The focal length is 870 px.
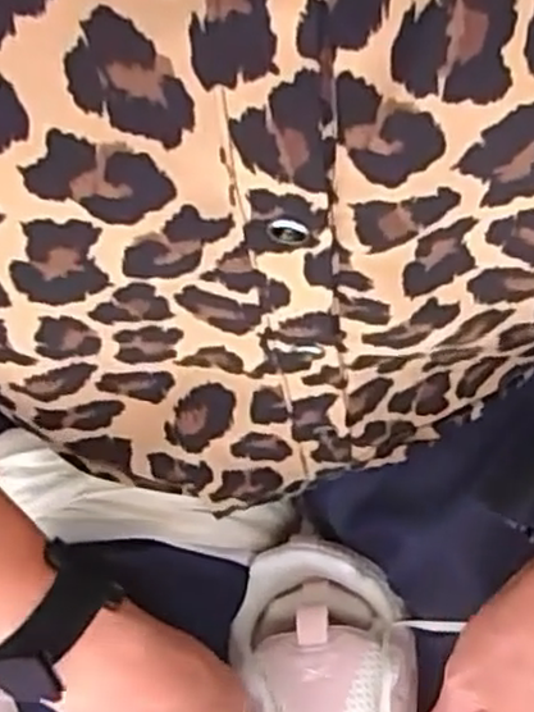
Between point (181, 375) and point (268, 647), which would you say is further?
point (268, 647)

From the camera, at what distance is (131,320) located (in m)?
0.287

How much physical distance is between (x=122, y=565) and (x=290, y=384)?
17.9cm

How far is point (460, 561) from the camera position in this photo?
0.420 metres

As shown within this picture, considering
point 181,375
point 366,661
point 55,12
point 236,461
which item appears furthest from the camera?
point 366,661

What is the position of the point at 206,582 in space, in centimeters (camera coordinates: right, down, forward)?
(-3.3, 12.3, 46.2)

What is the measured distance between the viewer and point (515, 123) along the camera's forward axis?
21.7 cm

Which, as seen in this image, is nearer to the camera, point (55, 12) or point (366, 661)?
point (55, 12)

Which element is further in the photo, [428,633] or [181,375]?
[428,633]

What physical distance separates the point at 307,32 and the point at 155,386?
0.580ft

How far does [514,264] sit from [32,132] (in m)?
0.150

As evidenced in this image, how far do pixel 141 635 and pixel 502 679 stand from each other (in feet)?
0.479

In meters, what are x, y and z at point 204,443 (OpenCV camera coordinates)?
(-0.026, 0.037, 0.359)

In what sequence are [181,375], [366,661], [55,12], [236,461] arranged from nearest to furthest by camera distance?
[55,12]
[181,375]
[236,461]
[366,661]

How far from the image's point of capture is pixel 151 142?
0.702ft

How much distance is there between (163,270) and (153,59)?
0.223ft

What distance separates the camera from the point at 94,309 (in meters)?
0.271

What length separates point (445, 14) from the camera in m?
0.190

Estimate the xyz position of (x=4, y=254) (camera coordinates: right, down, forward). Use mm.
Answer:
(-69, -25, 244)

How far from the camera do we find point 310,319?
286 millimetres

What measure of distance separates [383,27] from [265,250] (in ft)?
0.239

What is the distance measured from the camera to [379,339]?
0.312 metres

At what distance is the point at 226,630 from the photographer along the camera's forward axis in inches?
17.76
